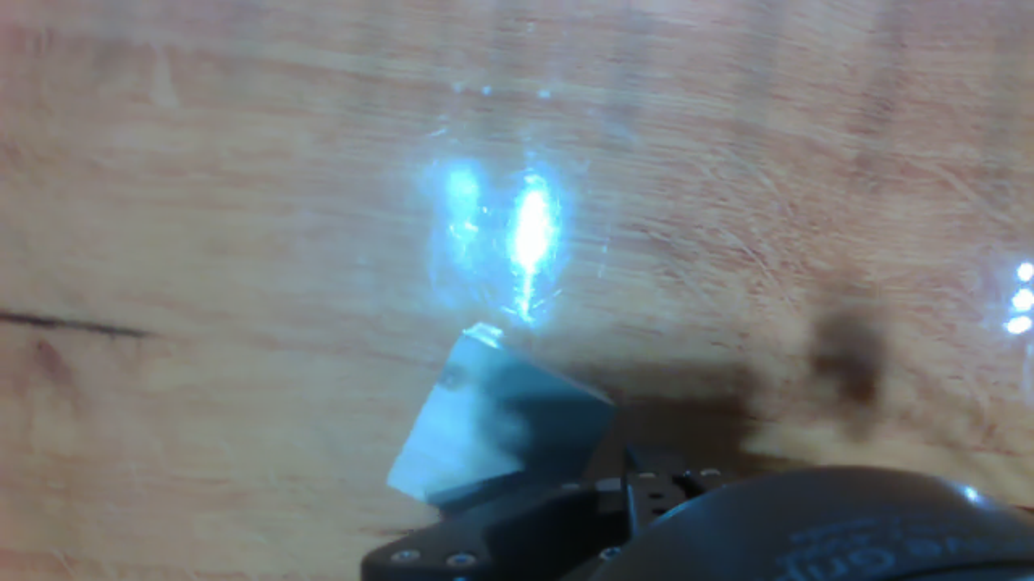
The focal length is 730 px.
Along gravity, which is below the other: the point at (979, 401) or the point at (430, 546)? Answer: the point at (979, 401)
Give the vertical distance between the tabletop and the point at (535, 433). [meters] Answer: 0.015 m
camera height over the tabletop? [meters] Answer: 0.259 m
